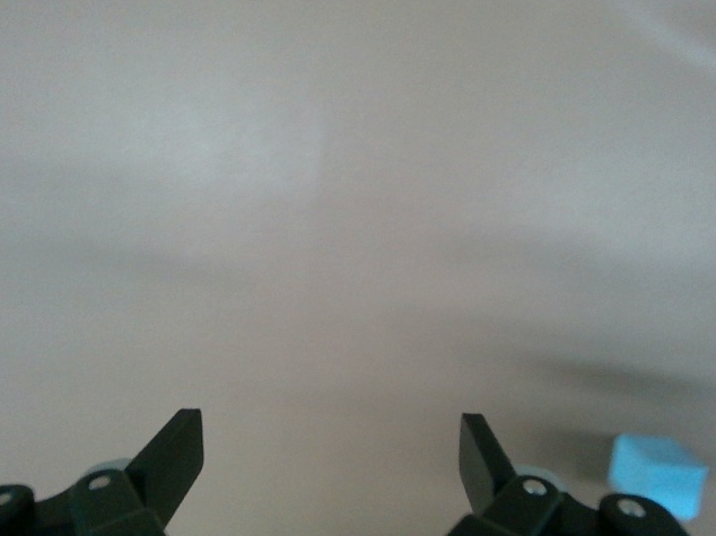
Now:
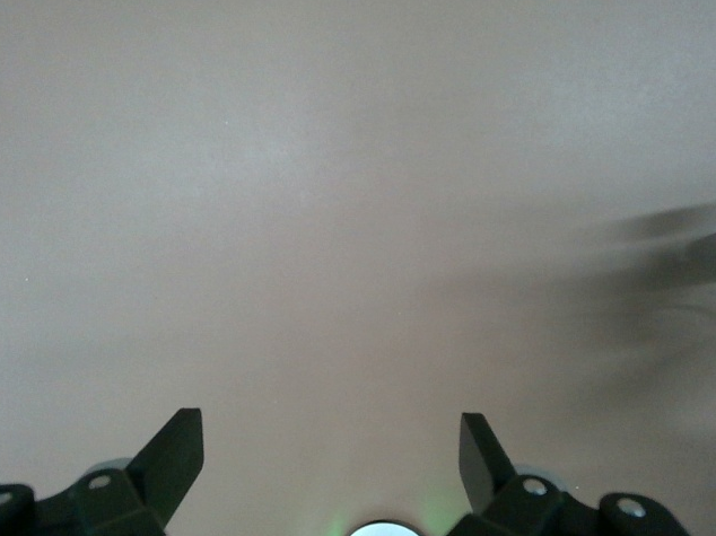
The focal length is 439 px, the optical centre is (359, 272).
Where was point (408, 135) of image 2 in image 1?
[317, 231]
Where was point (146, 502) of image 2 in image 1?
on the gripper
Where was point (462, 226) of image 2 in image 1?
[348, 344]
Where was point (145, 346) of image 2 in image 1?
out of view
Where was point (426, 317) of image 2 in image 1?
[283, 427]
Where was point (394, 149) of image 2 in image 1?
[299, 240]
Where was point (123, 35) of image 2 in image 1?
[34, 14]
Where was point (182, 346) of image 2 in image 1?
[7, 372]
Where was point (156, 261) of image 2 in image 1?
[4, 271]
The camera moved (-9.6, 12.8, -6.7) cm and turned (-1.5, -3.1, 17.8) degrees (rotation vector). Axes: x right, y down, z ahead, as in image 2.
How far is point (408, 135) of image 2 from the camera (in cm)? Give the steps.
Match in image 1: (317, 231)
Lens distortion: small
Without the rotation = (317, 231) rotated by (1.5, 3.1, -17.8) degrees = (328, 231)
Disparity in y = 231 - 135 = 96 px
Pixels from centre = 231 - 272 = -41 px
Depth = (focal length · move down - pixels from centre · move ahead) / disparity = (439 · 12.8 - (-41) · (-6.7)) / 96 = (5619.2 - 274.7) / 96 = 5344.5 / 96 = 55.7 cm
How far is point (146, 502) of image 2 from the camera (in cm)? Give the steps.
Match in image 1: it moves with the camera, so can't triangulate
Depth ≈ 11.3 cm
